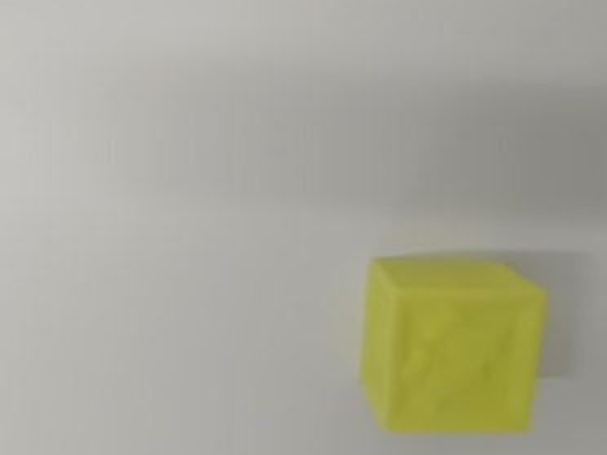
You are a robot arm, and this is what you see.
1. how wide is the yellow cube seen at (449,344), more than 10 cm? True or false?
false
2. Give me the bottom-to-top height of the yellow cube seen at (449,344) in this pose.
5.1 cm
